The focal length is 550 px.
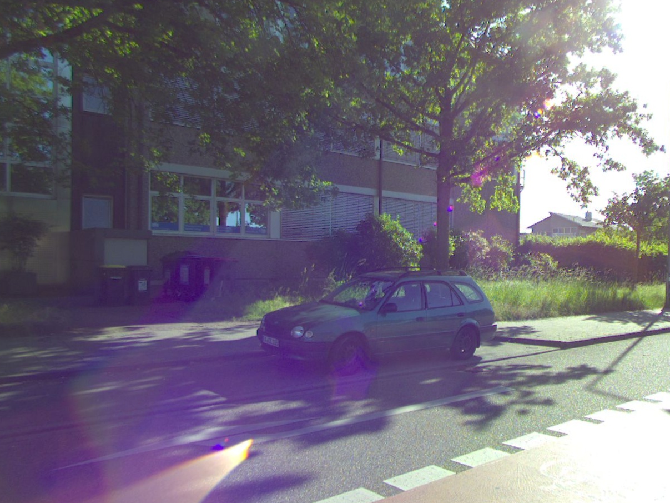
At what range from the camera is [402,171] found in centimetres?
2616

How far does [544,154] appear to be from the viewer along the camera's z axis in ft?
59.2

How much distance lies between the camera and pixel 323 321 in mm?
7543

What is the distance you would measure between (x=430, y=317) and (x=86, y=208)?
14.5 meters

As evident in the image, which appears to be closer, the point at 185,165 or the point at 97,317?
the point at 97,317

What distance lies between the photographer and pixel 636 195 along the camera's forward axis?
23361 mm

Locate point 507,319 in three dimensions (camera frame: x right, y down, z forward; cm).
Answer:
(449, 170, 1391)

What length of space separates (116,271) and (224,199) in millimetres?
6987

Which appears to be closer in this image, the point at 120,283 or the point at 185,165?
the point at 120,283

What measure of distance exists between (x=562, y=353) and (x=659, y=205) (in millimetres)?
15531

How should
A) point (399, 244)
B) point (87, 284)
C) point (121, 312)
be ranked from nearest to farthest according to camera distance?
point (121, 312) → point (87, 284) → point (399, 244)

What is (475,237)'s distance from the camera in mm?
24713

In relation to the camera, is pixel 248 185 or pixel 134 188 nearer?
pixel 248 185

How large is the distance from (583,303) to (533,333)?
644 cm

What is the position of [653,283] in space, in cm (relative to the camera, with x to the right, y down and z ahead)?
(1427, 137, 2349)

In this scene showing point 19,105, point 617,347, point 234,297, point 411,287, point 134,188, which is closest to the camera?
point 19,105

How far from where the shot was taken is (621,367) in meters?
8.23

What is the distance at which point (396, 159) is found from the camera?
25.8m

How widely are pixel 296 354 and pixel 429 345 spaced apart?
7.46 ft

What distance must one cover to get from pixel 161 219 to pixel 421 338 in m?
17.0

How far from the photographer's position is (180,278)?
17.2 m

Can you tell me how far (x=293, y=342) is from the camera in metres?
7.52

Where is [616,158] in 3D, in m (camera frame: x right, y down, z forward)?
(8.27, -2.63, 15.55)
